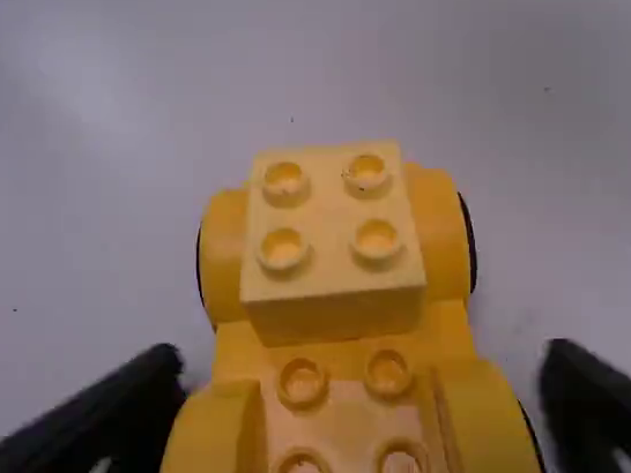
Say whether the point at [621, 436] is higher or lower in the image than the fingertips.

lower

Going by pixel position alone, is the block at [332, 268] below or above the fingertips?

above

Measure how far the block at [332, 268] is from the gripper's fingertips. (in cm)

3.0

